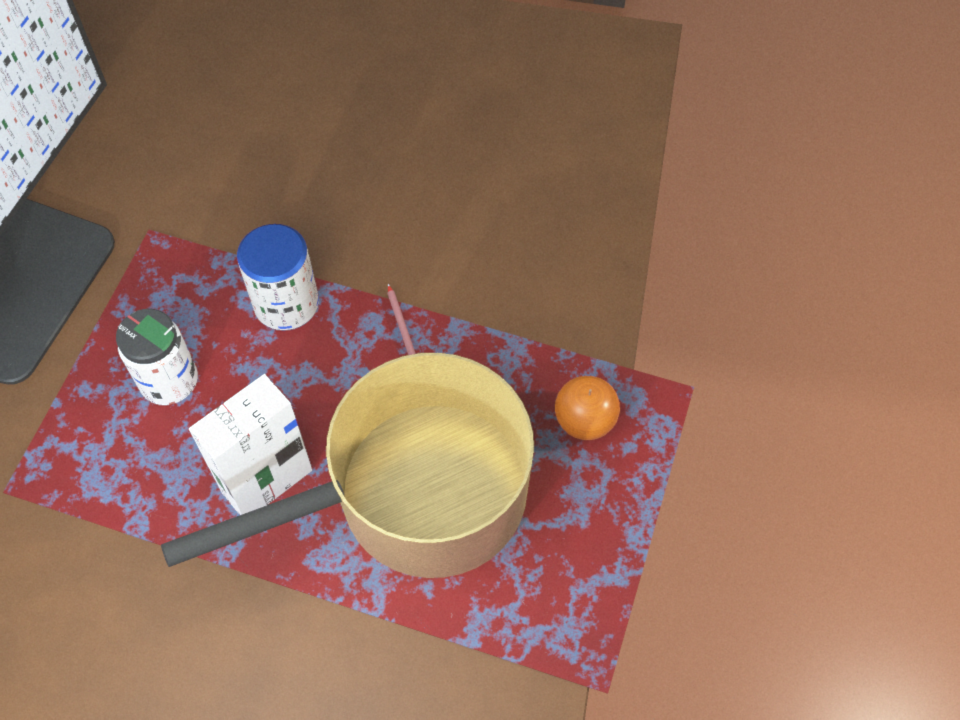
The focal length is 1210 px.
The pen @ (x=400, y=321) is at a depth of 1.35 metres.
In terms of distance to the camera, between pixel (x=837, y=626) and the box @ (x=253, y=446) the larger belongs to pixel (x=837, y=626).
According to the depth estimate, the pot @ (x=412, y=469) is 1.27 metres from the camera.
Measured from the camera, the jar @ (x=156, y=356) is 1.22 metres away.
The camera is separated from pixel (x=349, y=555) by 1.23 metres.
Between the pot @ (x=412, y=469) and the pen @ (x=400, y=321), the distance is 0.18 metres.
